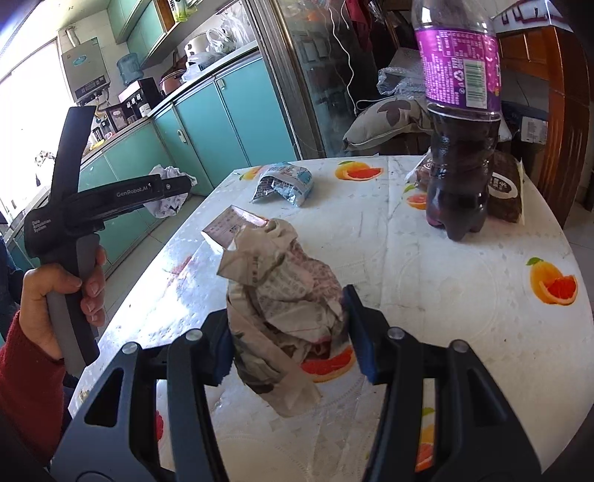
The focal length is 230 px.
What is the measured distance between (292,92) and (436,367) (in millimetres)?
518

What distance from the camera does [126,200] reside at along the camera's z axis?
0.129 meters

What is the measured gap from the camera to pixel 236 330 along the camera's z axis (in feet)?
0.279

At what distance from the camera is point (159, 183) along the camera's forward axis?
0.153m

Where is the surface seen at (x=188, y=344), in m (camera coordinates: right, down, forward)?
(-0.038, 0.040, 0.067)

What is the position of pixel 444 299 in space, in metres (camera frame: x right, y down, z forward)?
(0.111, 0.050, 0.140)

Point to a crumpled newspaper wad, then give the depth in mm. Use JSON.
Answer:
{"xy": [286, 293], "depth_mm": 91}

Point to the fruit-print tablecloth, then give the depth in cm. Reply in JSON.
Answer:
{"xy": [446, 278], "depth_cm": 15.1}

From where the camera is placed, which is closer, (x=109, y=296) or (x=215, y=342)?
(x=215, y=342)

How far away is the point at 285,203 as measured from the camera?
0.976 feet

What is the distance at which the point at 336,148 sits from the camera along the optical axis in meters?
0.598

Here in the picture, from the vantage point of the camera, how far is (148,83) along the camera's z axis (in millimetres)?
1270

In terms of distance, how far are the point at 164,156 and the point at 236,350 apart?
1.727 m

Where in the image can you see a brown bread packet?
(505,189)

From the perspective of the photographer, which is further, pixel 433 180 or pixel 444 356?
pixel 433 180

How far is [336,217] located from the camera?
0.247 meters

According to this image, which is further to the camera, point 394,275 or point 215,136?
point 215,136

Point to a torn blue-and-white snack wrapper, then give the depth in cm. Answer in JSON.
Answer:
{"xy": [286, 182], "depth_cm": 28.8}

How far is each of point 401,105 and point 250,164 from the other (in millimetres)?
739

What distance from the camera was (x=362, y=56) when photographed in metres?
0.636

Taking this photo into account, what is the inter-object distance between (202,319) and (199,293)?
0.034 metres

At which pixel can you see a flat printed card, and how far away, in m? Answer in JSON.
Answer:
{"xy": [230, 226], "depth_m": 0.252}
